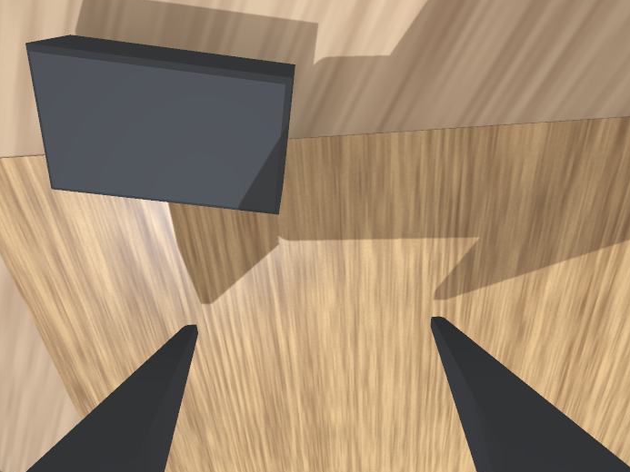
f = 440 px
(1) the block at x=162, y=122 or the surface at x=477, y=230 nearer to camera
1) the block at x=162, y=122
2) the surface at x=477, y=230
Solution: 1
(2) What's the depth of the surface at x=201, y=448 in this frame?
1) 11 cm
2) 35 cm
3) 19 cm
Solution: 3
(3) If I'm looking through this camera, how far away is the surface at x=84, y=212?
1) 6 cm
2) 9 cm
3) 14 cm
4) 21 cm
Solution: 3
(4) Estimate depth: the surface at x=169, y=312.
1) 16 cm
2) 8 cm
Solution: 1
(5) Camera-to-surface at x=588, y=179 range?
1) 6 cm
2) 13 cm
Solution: 2
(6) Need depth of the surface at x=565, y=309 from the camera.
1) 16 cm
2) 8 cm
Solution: 1
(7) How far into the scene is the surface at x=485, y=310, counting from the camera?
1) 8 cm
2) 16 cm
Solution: 2
